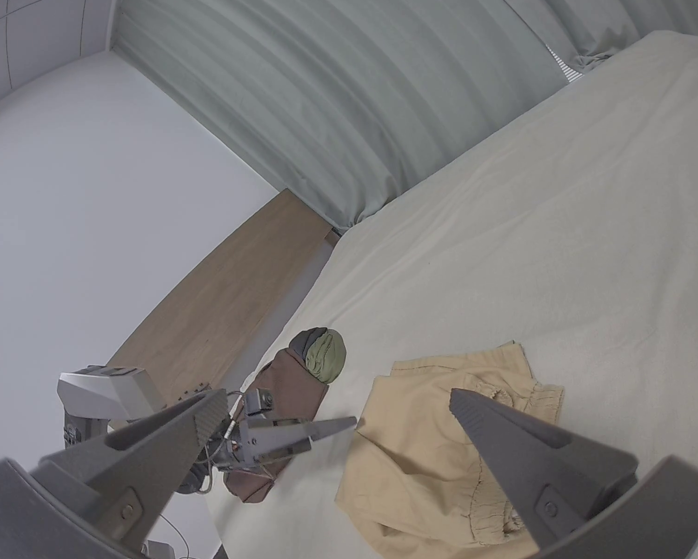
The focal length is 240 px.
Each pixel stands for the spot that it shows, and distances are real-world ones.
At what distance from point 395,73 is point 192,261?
48.41 inches

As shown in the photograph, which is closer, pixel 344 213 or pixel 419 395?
pixel 419 395

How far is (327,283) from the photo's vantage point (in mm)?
1040

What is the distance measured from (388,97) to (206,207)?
1053 mm

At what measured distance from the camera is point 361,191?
1299mm

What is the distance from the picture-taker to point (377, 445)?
0.262 m

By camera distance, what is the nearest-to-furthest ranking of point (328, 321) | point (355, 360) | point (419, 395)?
point (419, 395) → point (355, 360) → point (328, 321)

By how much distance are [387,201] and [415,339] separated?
99.7cm

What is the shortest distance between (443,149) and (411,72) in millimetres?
368

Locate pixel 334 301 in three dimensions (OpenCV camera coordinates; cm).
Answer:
(-5.1, 7.6, 82.6)

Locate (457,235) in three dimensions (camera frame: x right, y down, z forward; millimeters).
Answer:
(255, -101, 535)

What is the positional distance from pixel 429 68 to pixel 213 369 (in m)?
1.506

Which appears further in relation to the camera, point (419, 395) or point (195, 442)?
point (419, 395)

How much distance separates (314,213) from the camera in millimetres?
1481

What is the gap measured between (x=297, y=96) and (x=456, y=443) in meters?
1.402

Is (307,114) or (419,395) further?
(307,114)

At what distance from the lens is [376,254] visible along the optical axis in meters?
0.840

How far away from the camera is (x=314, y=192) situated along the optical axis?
55.50 inches

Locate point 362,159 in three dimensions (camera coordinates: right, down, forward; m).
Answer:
(0.074, -0.613, 1.160)

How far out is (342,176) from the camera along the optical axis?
1.270 meters

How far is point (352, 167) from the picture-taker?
1.218 m

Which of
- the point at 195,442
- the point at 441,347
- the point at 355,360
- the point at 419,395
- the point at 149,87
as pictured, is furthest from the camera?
the point at 149,87

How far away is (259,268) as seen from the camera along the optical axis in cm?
114.9
